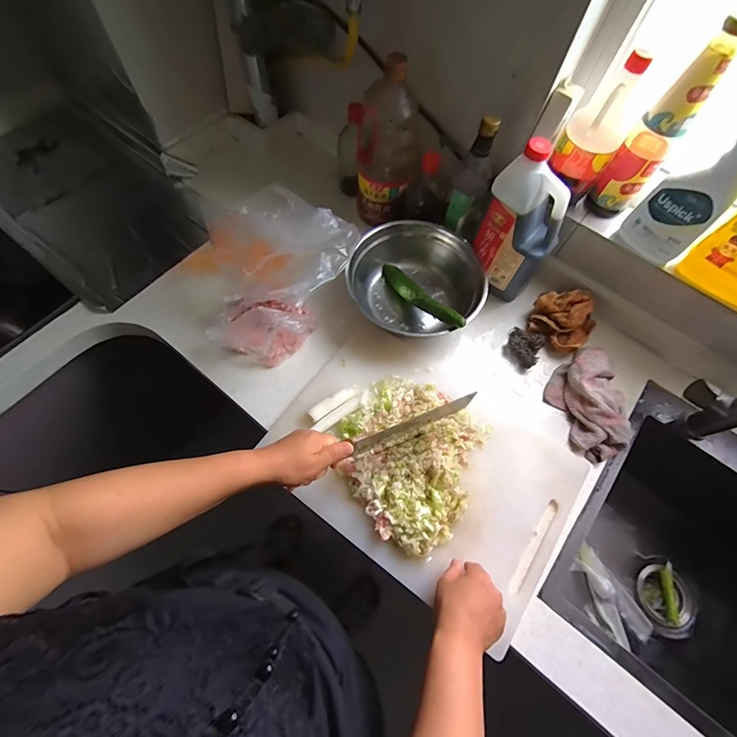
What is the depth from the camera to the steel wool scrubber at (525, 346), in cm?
69.5
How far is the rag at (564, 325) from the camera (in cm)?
69.5
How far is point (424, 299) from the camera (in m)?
0.668
